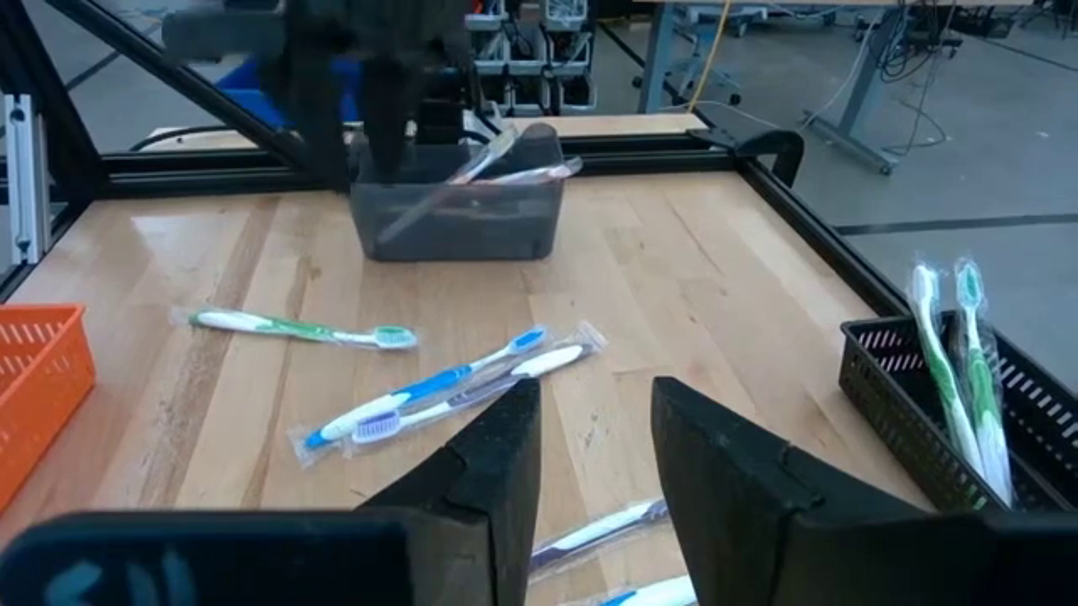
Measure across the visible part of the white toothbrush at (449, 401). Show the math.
Real span ≈ 18.0 cm
Edge pixels: (353, 437), (589, 351)
Span in the image = √((589 - 353)² + (437 - 351)²) = 251 px
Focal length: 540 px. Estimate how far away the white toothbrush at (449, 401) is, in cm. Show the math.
Distance from the camera = focal length × real span / span in the image = 540 × 18.0 / 251 = 38.7 cm
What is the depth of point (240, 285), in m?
0.464
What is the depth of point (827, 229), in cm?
54.5
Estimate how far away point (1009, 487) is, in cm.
31.2
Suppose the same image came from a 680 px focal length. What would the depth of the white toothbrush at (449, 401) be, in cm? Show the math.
Distance from the camera = focal length × real span / span in the image = 680 × 18.0 / 251 = 48.8 cm
